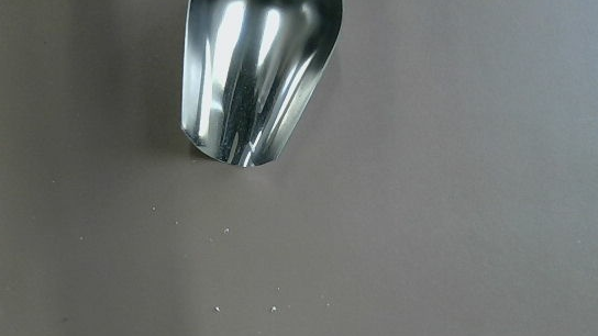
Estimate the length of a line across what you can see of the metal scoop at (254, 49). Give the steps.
Physical size ~ 9.4 cm
Edge pixels: (183, 45), (331, 55)
Size in pixels = sqrt((331 - 183)**2 + (55 - 45)**2) = 148 px
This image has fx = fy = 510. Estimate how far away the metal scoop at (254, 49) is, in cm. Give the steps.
Depth = focal length * physical size / size in pixels = 510 * 9.4 / 148 = 32.4 cm
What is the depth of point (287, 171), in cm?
35.6
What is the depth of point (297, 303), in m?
0.357
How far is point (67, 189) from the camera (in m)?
0.353
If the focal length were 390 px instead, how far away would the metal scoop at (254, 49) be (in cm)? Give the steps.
Depth = focal length * physical size / size in pixels = 390 * 9.4 / 148 = 24.8 cm
